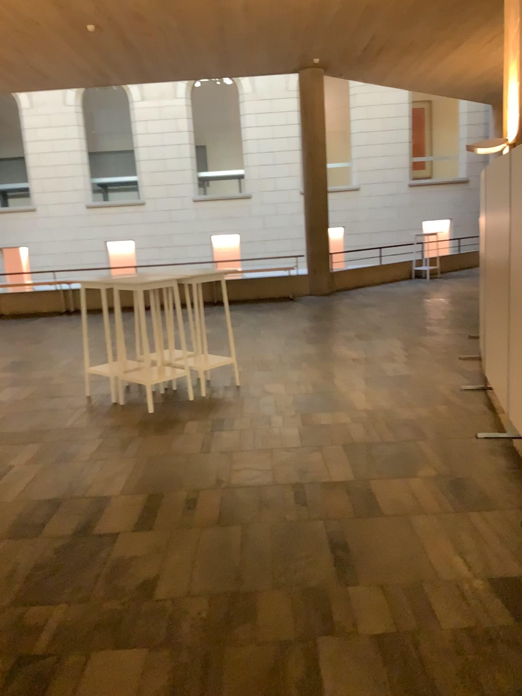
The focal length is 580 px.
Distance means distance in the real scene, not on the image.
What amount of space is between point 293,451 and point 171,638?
75.5 inches

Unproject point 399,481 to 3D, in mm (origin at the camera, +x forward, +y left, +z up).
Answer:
(3457, -833, -839)

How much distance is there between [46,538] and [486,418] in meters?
3.13

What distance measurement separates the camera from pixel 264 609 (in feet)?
7.80

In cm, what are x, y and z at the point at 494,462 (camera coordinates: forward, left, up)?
(361, -146, -76)

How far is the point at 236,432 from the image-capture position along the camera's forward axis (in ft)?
14.6

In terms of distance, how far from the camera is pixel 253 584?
2.54m

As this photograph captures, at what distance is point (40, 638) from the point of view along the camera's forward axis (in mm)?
2281

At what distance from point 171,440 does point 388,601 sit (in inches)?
92.0

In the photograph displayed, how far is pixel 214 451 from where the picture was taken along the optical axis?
4.10 meters

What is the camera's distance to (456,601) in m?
2.35

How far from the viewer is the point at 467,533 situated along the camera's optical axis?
2846 millimetres

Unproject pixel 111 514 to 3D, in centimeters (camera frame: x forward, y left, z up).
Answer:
(326, 83, -97)

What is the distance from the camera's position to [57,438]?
179 inches

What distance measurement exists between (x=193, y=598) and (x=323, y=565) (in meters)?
0.61

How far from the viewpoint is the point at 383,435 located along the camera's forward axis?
421 cm

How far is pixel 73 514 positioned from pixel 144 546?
2.03 feet
